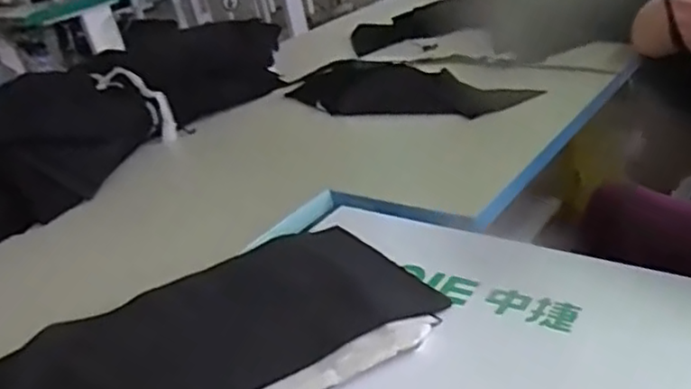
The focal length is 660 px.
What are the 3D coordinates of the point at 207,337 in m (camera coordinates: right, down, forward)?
(-0.114, 0.122, 0.587)

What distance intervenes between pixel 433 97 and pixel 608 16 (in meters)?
0.626

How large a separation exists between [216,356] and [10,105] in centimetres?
60.6

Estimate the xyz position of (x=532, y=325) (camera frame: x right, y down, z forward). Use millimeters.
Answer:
(163, 114, 553)

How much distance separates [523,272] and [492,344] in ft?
0.342

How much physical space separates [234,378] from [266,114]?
0.646 m

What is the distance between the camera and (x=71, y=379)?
21.80 inches

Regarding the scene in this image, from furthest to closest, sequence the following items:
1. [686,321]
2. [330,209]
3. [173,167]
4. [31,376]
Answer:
[173,167] > [330,209] > [31,376] > [686,321]

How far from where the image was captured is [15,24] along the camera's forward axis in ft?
8.378

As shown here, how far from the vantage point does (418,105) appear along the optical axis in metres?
1.063

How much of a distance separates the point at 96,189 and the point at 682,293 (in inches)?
30.66

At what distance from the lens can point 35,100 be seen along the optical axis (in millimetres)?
1016

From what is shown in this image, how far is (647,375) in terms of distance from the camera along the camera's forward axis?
47.5cm

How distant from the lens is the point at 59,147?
0.981 m

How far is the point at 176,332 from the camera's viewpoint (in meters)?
0.592

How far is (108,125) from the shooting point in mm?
1042

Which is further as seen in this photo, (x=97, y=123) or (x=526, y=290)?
(x=97, y=123)

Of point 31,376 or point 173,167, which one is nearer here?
point 31,376

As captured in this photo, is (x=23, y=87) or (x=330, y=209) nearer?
(x=330, y=209)

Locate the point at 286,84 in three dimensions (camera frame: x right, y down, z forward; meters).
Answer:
(-0.101, -0.200, 1.248)

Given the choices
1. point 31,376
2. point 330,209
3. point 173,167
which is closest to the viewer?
point 31,376

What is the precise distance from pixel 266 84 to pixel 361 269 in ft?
2.417

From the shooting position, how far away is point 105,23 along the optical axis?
106.78 inches
